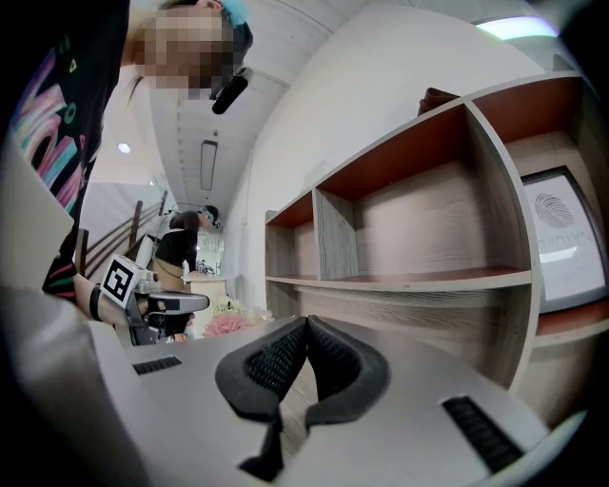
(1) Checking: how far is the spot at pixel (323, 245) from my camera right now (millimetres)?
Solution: 306 mm
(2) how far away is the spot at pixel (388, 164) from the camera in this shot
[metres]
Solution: 0.233 m
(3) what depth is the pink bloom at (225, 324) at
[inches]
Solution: 5.9 in
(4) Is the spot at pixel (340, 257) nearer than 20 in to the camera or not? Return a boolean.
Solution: True
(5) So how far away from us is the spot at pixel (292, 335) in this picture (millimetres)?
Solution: 87 mm
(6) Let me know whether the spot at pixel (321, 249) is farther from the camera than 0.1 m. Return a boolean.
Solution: True
